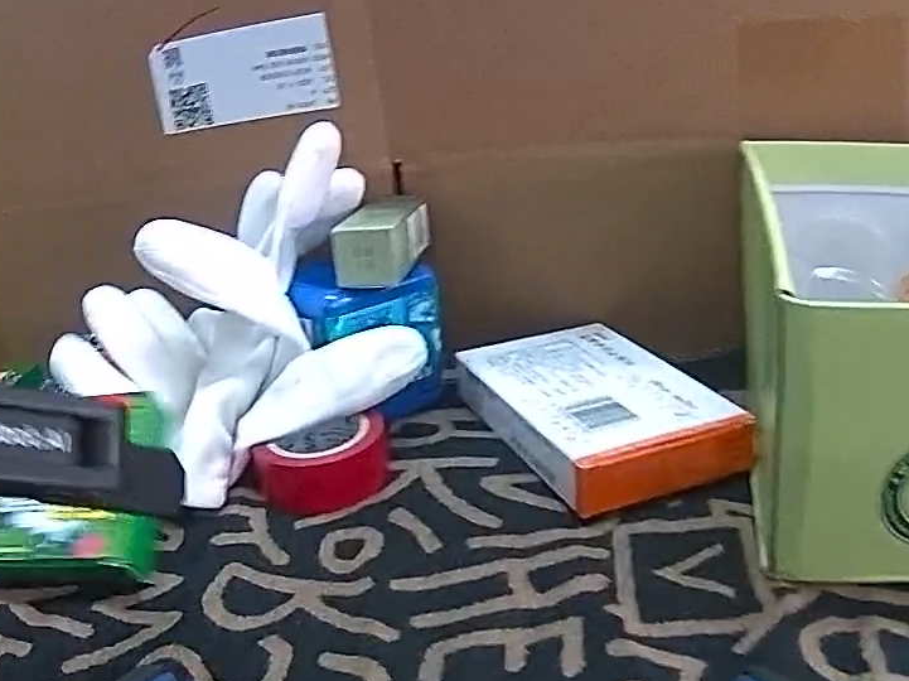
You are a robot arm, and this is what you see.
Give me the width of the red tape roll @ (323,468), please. 0.031 m
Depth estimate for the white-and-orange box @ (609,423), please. 0.307 m
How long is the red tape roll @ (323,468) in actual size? 0.045 m
